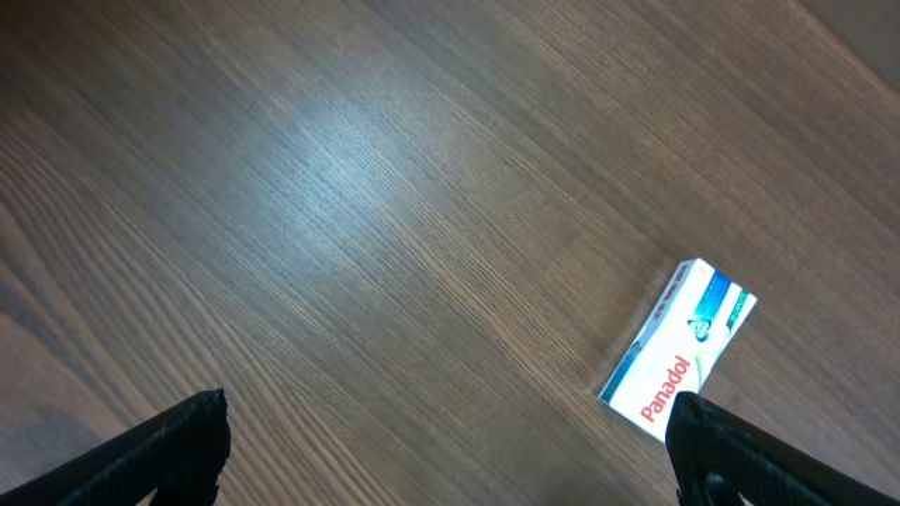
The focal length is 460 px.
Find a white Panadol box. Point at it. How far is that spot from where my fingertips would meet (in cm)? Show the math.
Where the fingertips would meet: pixel (445, 415), depth ≈ 9.5 cm
White Panadol box: pixel (701, 309), depth ≈ 30.9 cm
Ahead = object depth − fingertip depth = 30.9 − 9.5 = 21.4 cm
Right of the fingertips ≈ 17.1 cm
Down from the fingertips ≈ 0.5 cm
Distance = √(ahead² + right² + down²) = √(21.4² + 17.1² + 0.5²) = 27.4 cm
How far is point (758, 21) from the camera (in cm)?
37.9
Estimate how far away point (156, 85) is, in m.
0.33
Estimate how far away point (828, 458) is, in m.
0.33
